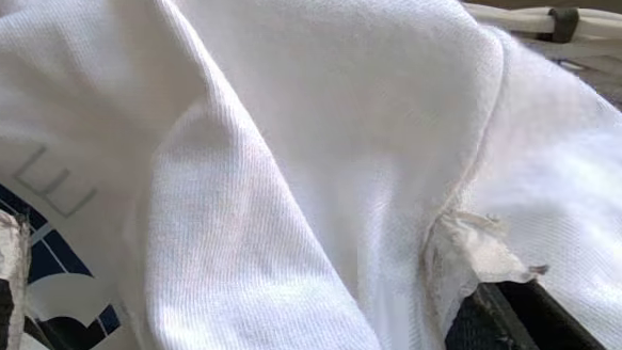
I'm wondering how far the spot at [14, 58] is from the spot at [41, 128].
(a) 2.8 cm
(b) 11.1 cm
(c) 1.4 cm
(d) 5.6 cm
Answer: (c)
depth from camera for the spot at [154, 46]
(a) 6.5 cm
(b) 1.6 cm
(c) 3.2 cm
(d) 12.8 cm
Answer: (d)
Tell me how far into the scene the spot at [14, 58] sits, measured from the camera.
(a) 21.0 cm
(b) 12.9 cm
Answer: (b)
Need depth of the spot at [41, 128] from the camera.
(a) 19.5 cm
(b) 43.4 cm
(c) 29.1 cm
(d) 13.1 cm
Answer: (d)
